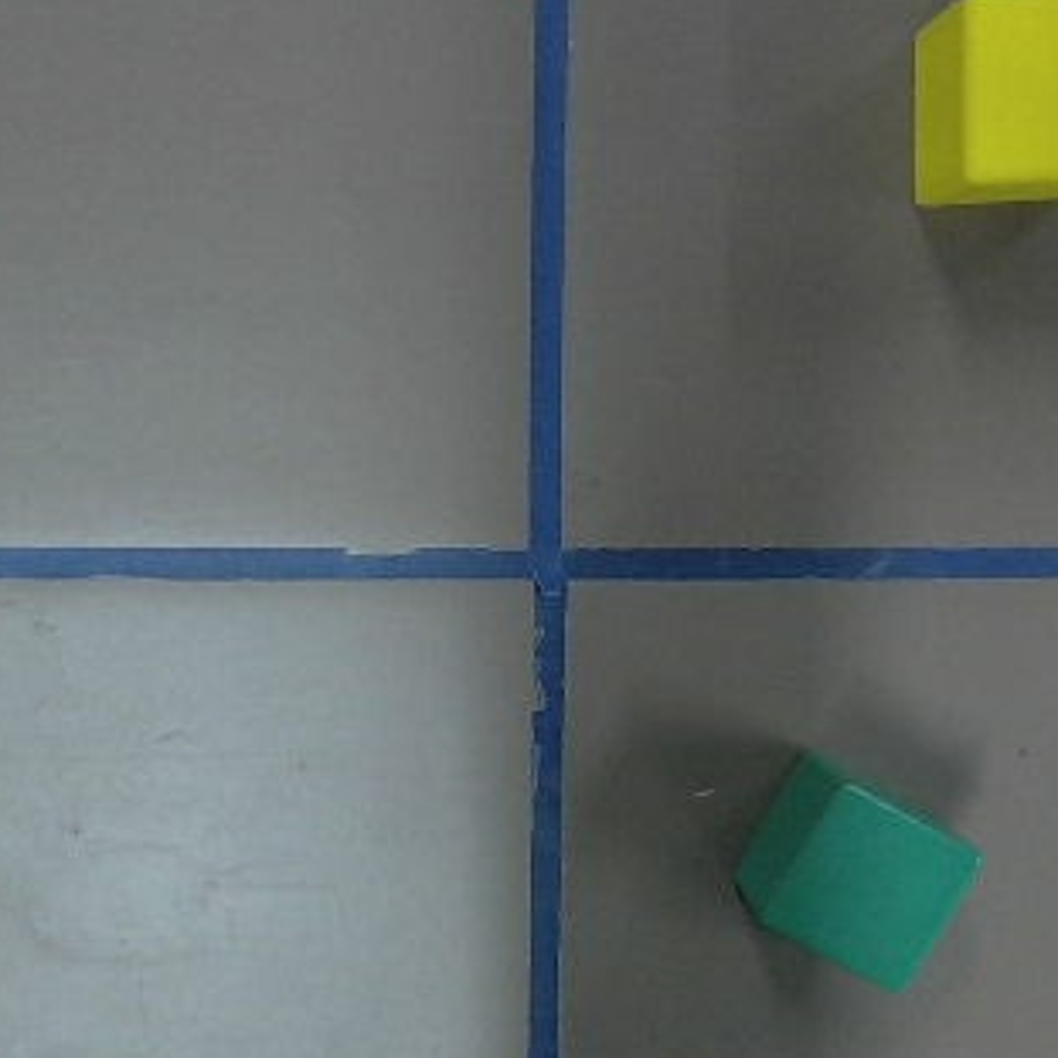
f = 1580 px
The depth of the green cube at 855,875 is 46 cm.
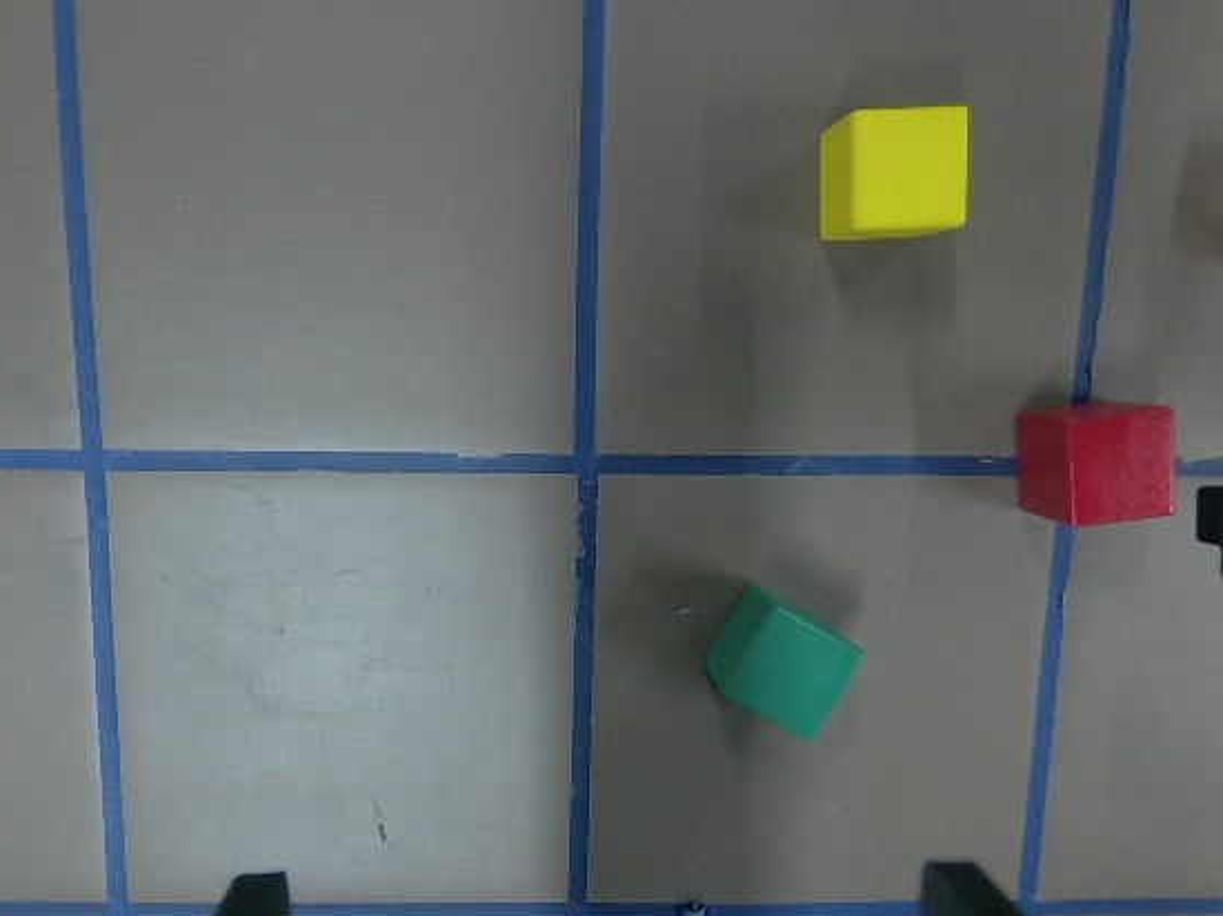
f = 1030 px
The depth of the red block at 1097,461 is 46 cm.
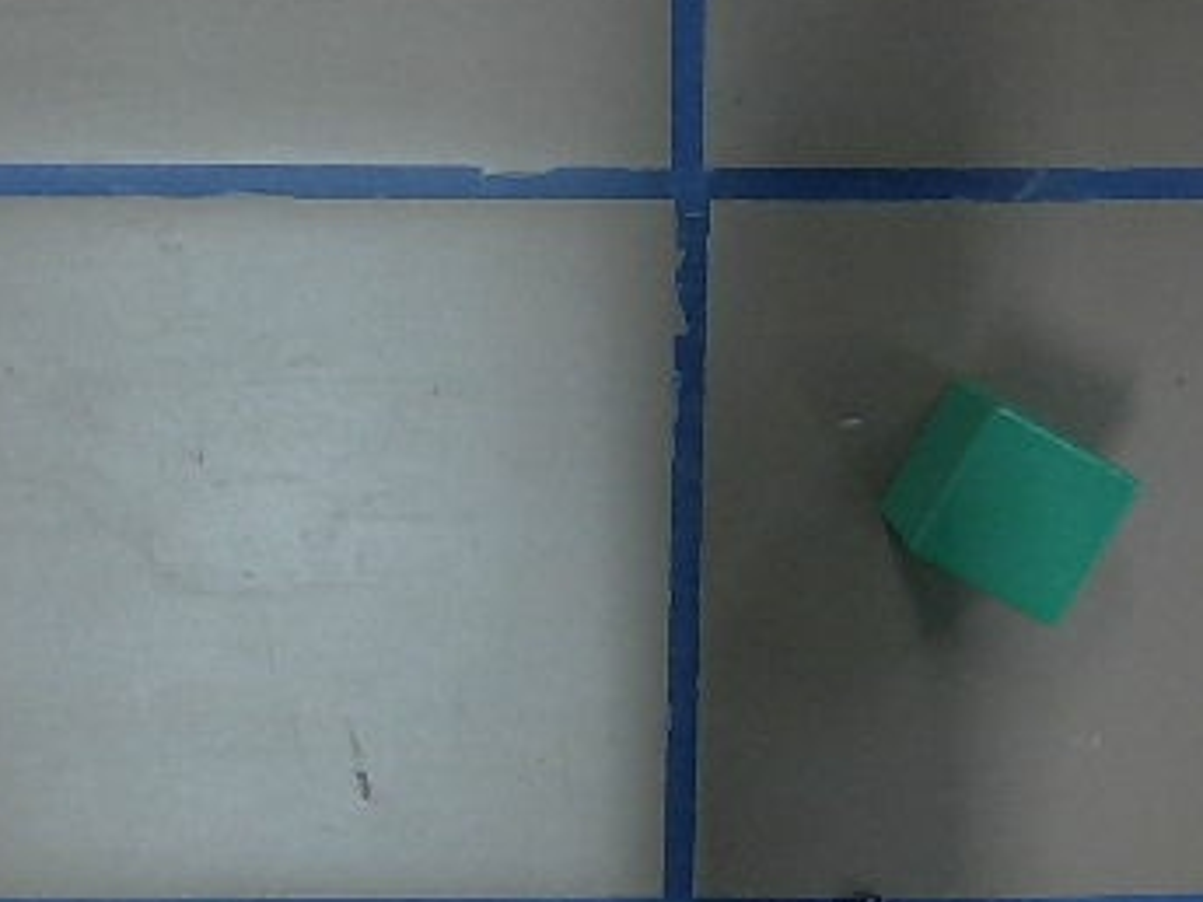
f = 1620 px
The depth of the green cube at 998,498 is 45 cm.
